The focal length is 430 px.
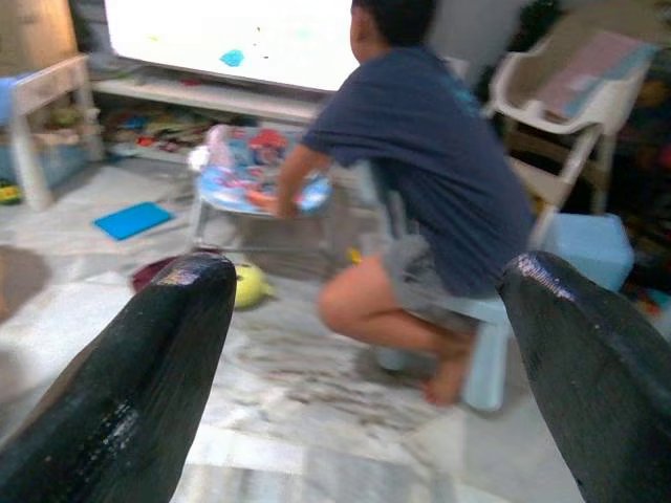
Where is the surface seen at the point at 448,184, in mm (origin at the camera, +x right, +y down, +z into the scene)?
(206, -116, 781)

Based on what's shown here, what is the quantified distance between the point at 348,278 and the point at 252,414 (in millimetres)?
367

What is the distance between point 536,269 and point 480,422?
1.019m

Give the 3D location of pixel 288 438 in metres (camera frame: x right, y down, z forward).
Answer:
(-0.100, 0.401, 0.885)

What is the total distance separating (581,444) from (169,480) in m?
0.074

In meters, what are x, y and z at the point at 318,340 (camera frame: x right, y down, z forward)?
(-0.047, 0.239, 1.097)

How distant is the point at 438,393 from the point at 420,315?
227 mm

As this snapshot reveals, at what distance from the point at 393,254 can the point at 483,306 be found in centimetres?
21.4

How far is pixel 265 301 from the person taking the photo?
46.47 inches

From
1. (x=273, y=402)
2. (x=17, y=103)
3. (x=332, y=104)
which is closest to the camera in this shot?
(x=332, y=104)

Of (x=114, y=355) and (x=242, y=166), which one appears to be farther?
(x=242, y=166)

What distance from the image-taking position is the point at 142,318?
6.7 centimetres

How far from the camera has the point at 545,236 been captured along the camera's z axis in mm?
1285

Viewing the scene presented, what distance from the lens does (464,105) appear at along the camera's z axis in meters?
0.791

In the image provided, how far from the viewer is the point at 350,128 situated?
0.772 meters

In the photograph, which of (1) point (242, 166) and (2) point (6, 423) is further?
(1) point (242, 166)

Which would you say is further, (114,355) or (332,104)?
(332,104)

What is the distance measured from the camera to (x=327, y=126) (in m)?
0.783

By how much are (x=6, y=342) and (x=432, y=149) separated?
3.335 ft

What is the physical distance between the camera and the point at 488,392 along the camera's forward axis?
0.952 metres

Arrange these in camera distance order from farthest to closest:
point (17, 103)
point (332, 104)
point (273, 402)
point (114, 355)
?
point (17, 103), point (273, 402), point (332, 104), point (114, 355)

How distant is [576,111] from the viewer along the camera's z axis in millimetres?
1289

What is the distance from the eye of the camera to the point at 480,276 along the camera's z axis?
0.819 meters
